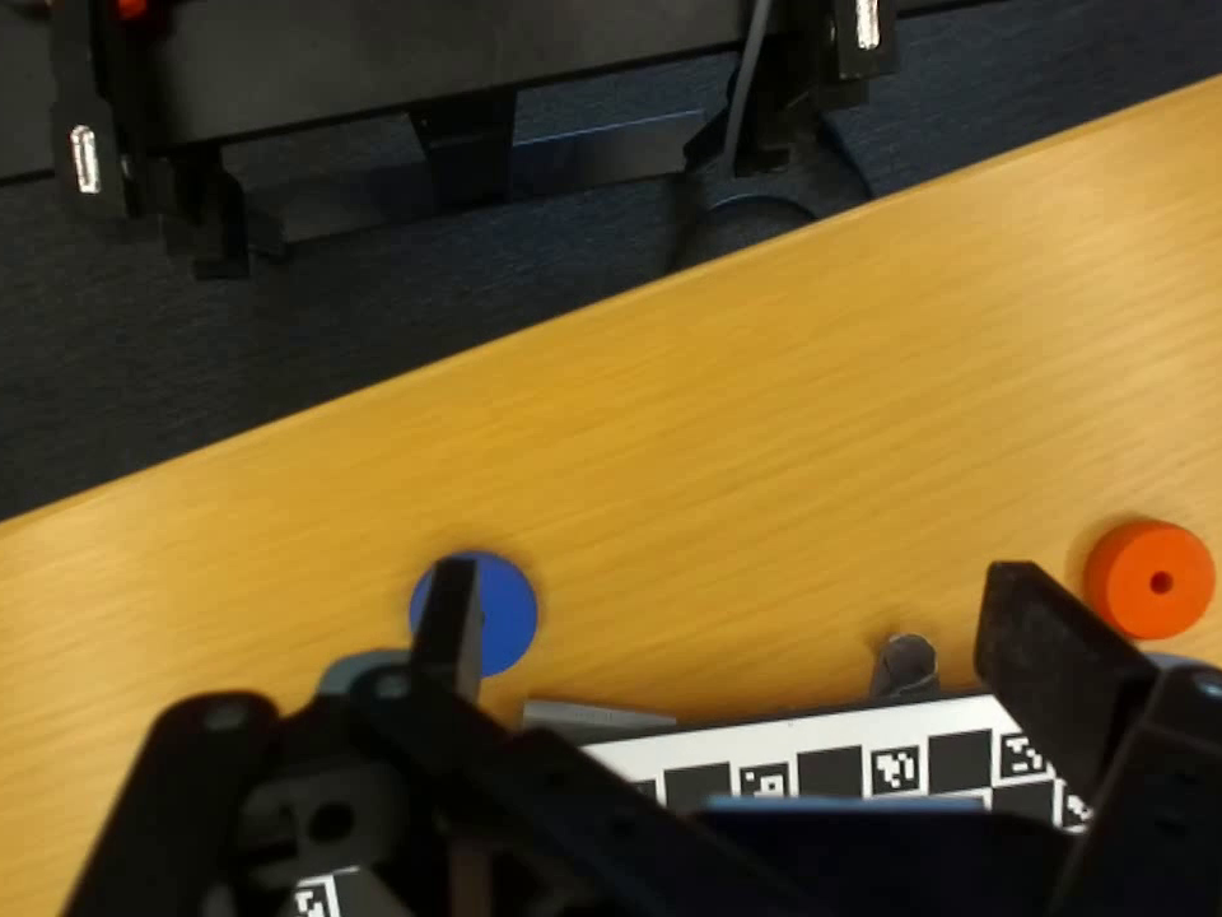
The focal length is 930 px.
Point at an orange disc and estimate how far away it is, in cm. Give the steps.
Position in the image: (1133, 578)
Edge pixels: (1097, 540), (1202, 614)
Size in the image = √((1202 - 1097)² + (614 - 540)²) = 128 px
True size ≈ 3.9 cm
Depth = focal length × true size / size in the image = 930 × 3.9 / 128 = 28.3 cm
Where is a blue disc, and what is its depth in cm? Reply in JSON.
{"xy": [509, 624], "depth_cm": 27.2}
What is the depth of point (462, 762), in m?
0.09
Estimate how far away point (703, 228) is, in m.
1.25
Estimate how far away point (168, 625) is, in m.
0.28
